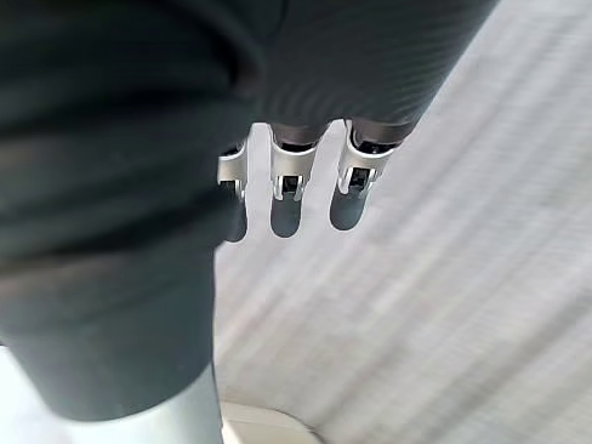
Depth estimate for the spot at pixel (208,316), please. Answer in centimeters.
Its depth is about 7.3 centimeters.
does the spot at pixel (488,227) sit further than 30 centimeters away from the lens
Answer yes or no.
Yes
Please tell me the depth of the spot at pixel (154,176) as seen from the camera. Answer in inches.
Roughly 1.9 inches from the viewpoint.
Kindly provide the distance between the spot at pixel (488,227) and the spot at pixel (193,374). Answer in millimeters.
Straight line: 659 millimeters.
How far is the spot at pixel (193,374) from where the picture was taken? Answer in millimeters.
Somewhere near 71 millimeters.
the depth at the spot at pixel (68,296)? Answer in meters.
Somewhere near 0.049 meters.
